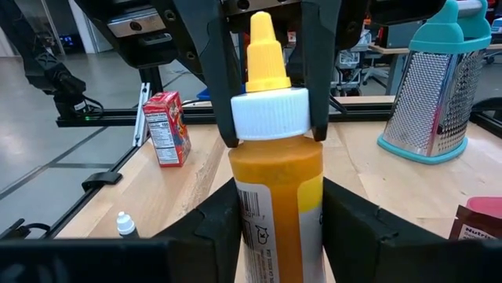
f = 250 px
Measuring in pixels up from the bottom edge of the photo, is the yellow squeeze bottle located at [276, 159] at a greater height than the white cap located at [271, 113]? no
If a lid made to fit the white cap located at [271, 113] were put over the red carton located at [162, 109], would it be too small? yes
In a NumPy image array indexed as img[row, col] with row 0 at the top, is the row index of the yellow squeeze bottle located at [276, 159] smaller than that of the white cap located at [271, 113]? no
